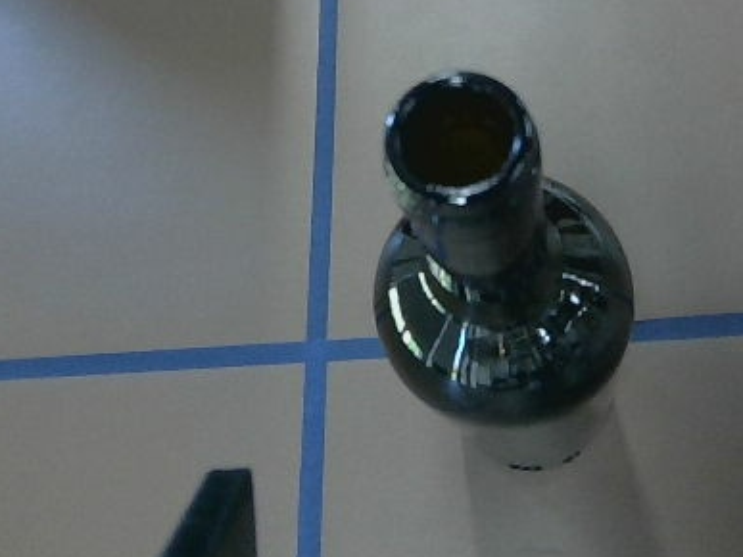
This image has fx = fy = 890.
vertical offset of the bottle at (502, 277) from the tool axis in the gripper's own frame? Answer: up: 3.0 centimeters
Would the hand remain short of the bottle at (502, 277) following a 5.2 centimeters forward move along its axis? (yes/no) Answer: no
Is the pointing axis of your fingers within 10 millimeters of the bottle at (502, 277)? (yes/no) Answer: no
